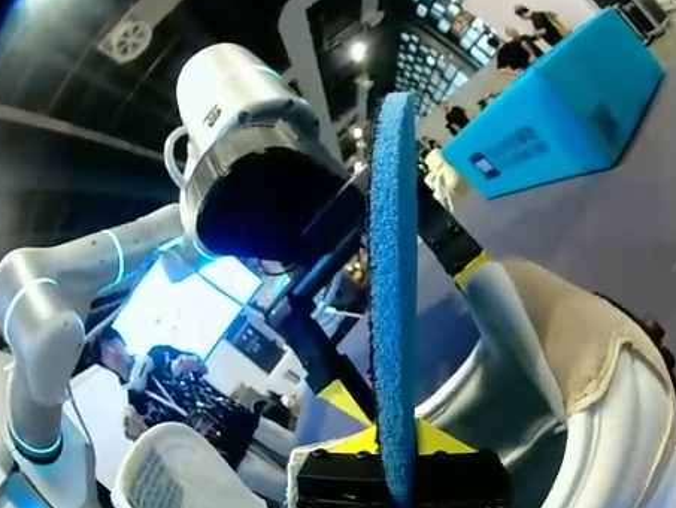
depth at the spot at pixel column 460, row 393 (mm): 107
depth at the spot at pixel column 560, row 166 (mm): 326
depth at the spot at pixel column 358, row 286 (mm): 2684
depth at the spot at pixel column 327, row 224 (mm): 180
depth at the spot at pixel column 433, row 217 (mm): 153
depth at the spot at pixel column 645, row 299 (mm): 120
